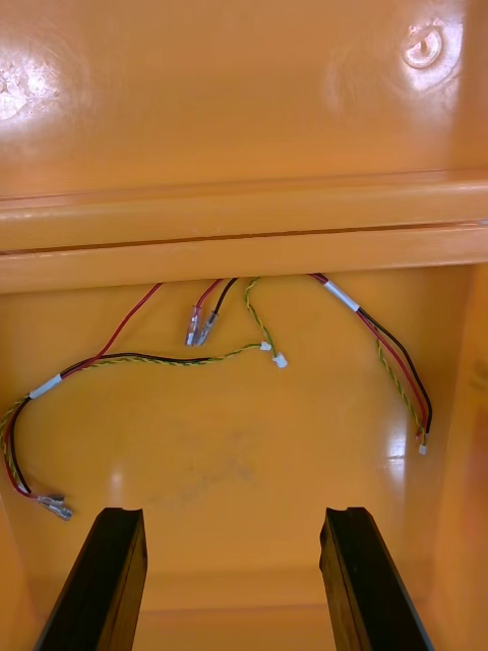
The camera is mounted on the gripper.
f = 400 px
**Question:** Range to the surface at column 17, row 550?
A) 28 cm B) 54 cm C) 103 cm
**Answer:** A

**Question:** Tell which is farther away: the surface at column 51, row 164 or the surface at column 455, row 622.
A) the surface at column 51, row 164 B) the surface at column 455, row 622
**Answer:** B

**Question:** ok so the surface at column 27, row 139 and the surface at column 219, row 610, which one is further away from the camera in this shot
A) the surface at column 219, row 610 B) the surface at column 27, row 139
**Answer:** A

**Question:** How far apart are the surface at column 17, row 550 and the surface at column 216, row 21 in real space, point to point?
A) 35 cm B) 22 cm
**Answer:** A

